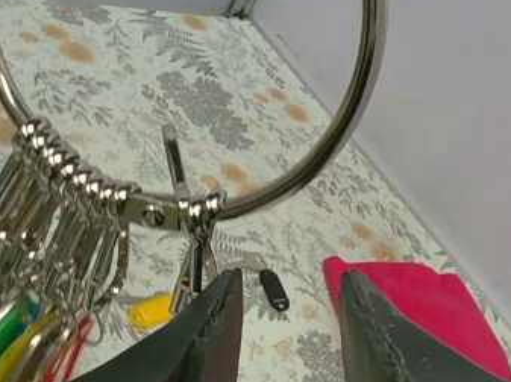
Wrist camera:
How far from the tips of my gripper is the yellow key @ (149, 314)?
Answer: 371 millimeters
